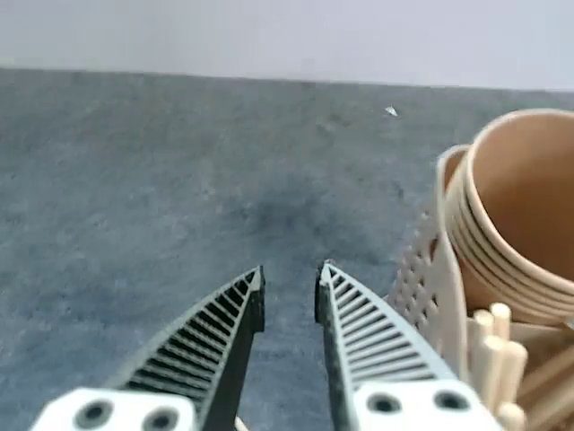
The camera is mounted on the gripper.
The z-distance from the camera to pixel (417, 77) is 18 inches.
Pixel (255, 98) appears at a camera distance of 17 inches.
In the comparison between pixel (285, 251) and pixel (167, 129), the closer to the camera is pixel (285, 251).
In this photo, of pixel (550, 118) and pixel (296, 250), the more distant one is pixel (296, 250).
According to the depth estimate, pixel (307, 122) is 17 inches from the camera.
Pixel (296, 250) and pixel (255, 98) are 8 inches apart.
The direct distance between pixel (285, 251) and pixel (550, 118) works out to 8 inches.
